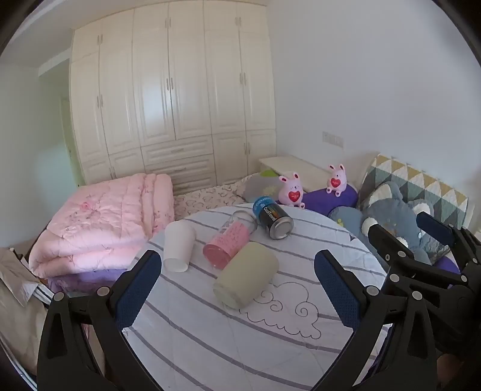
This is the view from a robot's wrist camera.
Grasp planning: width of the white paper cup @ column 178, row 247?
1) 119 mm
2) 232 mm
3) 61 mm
3)
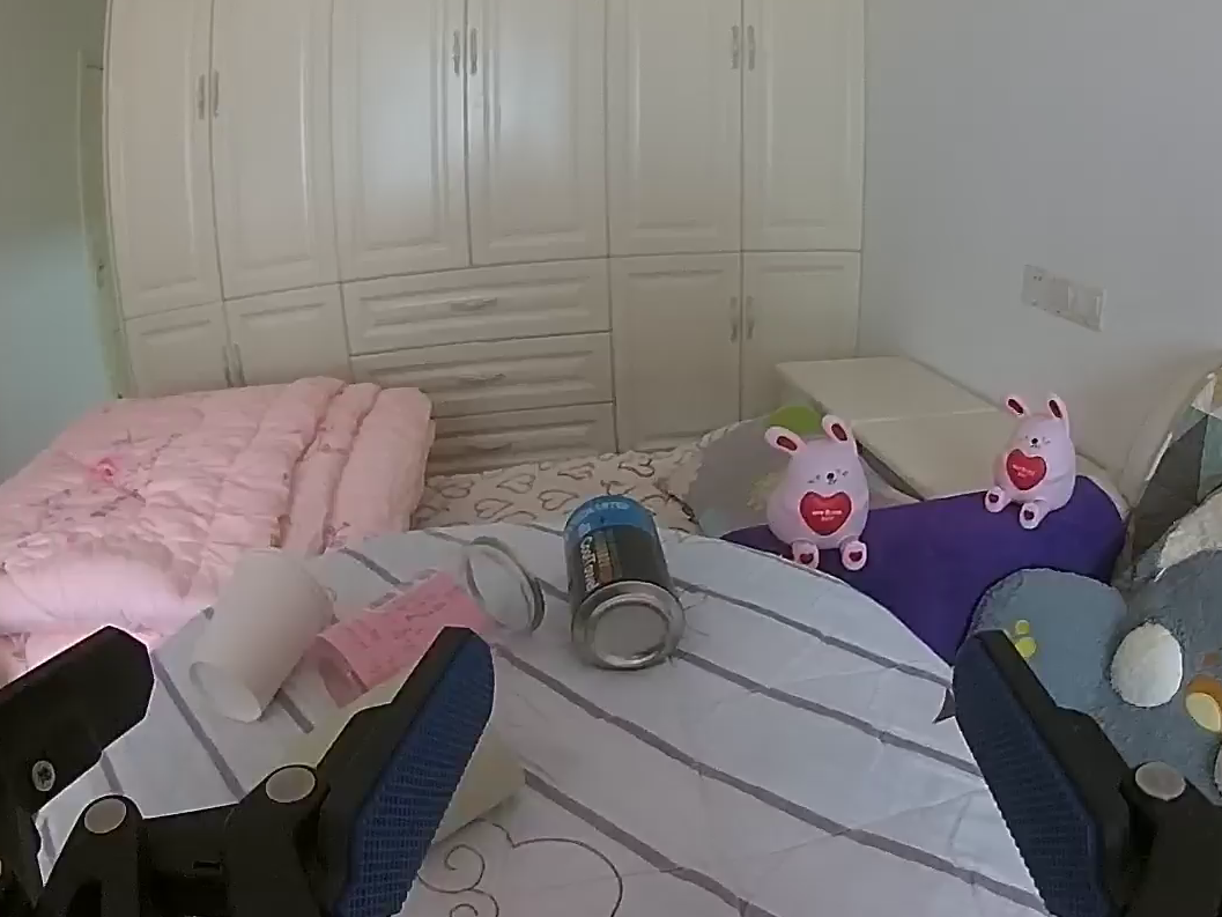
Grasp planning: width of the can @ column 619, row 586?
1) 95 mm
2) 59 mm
2)
